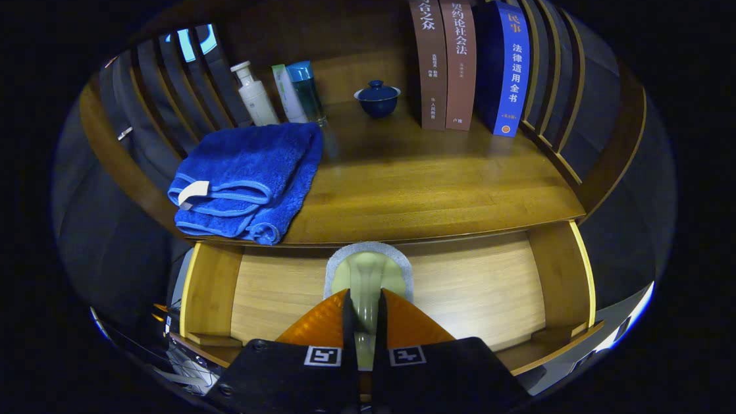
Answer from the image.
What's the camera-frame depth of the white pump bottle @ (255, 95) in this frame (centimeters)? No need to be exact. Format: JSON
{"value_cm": 27}
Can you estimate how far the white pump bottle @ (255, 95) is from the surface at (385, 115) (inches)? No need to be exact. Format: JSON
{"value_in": 9}
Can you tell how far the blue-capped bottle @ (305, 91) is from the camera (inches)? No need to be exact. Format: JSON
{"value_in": 11}
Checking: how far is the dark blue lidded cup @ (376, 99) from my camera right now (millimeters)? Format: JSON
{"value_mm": 285}
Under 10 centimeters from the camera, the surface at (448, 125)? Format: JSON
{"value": false}
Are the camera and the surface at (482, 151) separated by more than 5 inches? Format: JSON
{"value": true}
